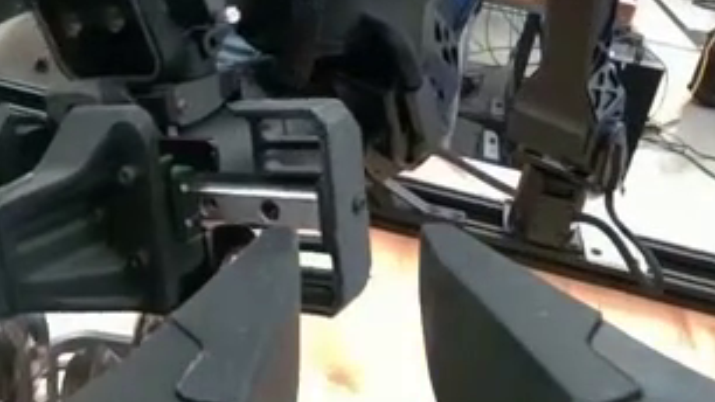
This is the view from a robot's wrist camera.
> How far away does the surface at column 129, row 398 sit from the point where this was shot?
6.1 centimetres
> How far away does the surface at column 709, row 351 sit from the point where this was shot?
61.6 centimetres
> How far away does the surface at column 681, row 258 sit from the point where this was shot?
69.4 centimetres
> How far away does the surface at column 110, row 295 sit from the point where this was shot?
20.7 centimetres
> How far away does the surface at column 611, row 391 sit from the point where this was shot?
6.5 centimetres
